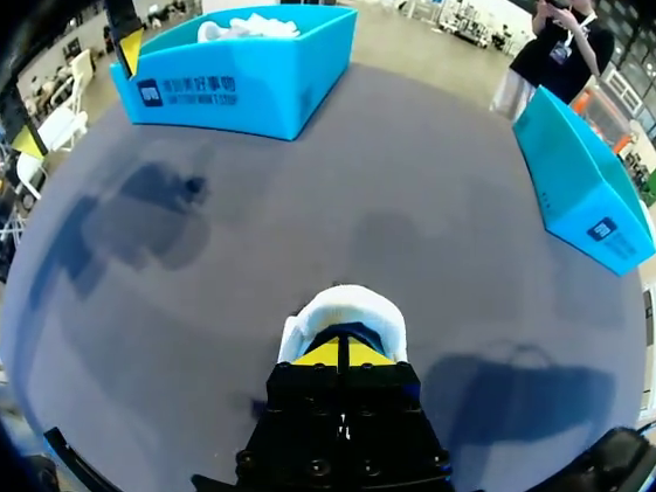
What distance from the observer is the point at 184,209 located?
0.810 feet

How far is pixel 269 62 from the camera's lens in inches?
8.02

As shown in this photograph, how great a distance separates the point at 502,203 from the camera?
289 mm

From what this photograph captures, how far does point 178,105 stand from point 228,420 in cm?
40.3

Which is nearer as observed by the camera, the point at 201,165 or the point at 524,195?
the point at 201,165

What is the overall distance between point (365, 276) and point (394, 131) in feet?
0.768

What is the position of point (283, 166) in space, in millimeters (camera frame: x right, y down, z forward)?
(-54, -95, 281)

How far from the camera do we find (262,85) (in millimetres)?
233

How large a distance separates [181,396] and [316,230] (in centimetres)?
21.2

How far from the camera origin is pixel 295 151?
0.294 metres

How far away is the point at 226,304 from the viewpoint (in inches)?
8.13

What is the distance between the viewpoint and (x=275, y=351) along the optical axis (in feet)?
0.632

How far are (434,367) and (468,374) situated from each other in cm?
4.1

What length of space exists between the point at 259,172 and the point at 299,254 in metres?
0.117

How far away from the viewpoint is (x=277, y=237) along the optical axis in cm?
24.0

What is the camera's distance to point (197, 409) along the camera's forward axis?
16.0cm

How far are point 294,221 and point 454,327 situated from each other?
0.637 ft

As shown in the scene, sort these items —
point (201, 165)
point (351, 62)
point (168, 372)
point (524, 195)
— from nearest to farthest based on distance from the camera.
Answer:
point (168, 372), point (201, 165), point (524, 195), point (351, 62)

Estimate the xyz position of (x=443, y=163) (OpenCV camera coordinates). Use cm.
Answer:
(16.4, -12.0, 31.0)

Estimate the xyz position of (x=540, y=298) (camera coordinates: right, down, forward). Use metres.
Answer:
(0.277, 0.069, 0.227)

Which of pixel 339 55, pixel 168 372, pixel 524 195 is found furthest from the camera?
pixel 339 55

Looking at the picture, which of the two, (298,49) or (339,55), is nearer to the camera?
(298,49)
